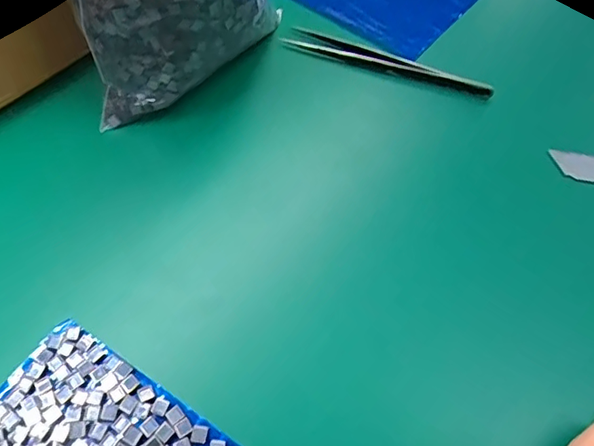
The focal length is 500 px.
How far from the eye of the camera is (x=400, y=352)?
0.58 metres

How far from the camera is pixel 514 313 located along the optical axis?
456 mm

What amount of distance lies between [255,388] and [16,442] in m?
0.50

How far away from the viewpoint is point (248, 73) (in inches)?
13.27

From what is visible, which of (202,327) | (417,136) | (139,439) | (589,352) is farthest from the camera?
(202,327)

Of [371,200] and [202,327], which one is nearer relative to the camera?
[371,200]

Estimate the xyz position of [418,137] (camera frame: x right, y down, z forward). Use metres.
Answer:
(0.091, -0.064, 0.374)

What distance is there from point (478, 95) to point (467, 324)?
0.928 ft

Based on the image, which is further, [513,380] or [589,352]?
[513,380]

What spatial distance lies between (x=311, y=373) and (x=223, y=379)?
124mm

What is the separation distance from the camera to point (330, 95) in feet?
1.15

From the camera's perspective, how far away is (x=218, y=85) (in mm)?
343

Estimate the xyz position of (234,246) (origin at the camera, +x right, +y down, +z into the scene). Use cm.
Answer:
(-7.4, 2.8, 58.8)

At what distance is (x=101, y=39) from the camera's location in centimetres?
25.3

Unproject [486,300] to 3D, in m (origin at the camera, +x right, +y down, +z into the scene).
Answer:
(0.179, 0.073, 0.471)

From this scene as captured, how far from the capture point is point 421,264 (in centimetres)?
50.0

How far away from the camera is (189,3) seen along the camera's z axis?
0.24 m

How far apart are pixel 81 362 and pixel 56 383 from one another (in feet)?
0.04

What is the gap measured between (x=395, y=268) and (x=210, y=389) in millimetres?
325

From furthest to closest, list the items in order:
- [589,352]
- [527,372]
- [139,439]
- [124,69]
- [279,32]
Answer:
[527,372]
[589,352]
[279,32]
[124,69]
[139,439]

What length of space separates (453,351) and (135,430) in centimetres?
40.7

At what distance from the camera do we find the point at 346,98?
0.35 metres

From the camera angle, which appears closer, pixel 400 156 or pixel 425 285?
pixel 400 156
